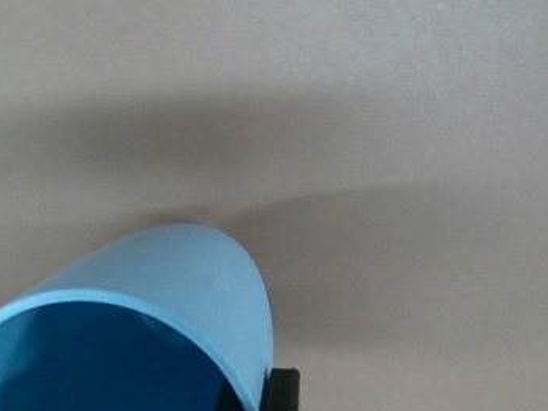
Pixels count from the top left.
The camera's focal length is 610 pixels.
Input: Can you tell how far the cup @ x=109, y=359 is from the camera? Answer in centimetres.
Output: Around 21.8 cm.
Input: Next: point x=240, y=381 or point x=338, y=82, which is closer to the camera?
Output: Point x=240, y=381.
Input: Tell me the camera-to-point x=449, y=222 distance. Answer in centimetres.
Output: Approximately 25.7 cm.
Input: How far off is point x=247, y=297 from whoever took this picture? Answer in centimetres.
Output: Approximately 18.2 cm.
